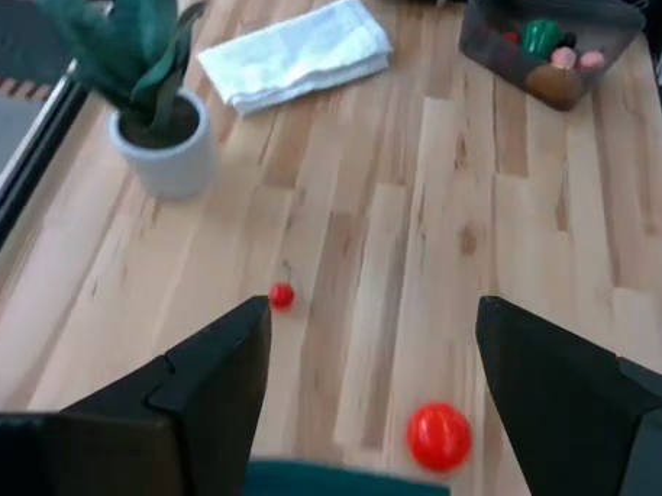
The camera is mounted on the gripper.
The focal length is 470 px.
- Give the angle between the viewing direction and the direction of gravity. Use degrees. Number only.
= 26
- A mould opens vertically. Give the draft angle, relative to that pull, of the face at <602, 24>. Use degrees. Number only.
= 13
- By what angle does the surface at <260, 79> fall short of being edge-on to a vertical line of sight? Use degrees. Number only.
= 82
